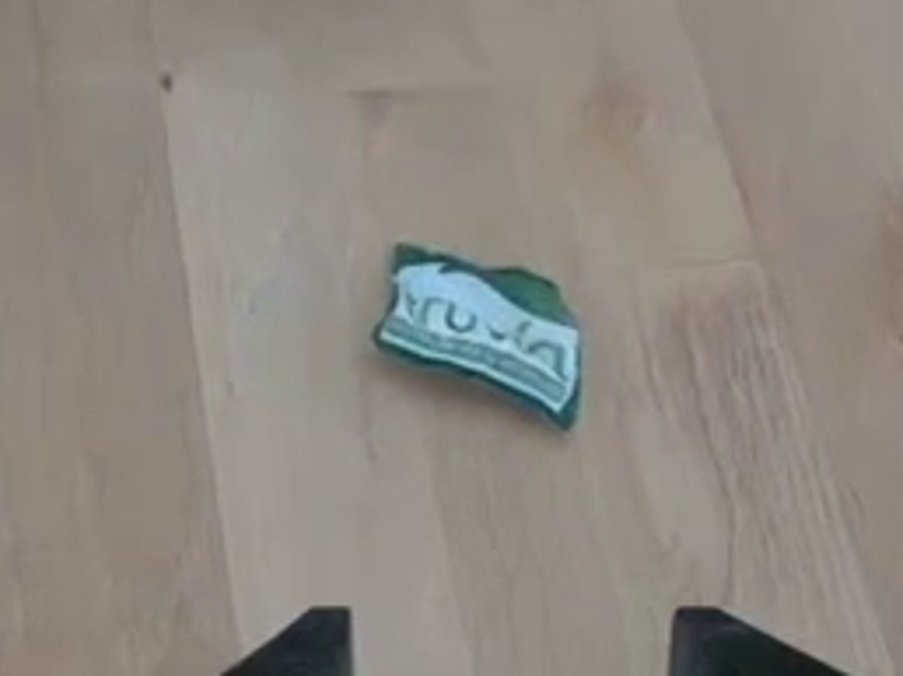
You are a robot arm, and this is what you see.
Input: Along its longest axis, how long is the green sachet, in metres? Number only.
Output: 0.047
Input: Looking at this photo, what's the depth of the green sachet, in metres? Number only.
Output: 0.253
